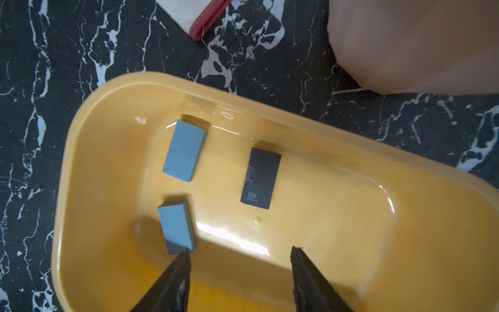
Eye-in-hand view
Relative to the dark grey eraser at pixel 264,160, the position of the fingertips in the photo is lower.
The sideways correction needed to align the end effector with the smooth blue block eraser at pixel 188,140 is 4.5 cm left.
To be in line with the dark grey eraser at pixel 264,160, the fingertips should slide 1.6 cm right.
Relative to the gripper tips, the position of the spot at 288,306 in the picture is lower.
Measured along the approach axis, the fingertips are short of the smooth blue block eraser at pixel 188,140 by 6.9 cm.
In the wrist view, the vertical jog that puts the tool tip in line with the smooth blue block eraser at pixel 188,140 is 3.7 cm up.
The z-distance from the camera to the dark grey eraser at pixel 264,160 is 14.1 cm.
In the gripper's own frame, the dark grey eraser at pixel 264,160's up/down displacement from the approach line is 2.3 cm up.
